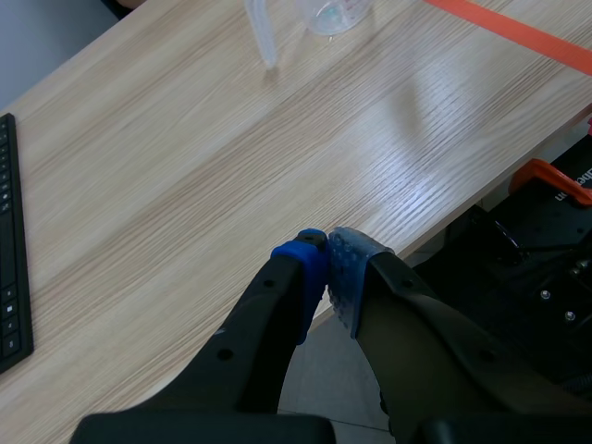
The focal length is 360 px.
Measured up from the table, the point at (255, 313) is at 180 millimetres.
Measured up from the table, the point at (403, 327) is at 164 millimetres.
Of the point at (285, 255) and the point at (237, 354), the point at (285, 255) is lower.
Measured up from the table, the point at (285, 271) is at 167 millimetres.
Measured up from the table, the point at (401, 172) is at 0 millimetres.
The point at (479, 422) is 195 millimetres above the table.
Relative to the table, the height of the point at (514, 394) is 179 millimetres.
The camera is 250 millimetres above the table.
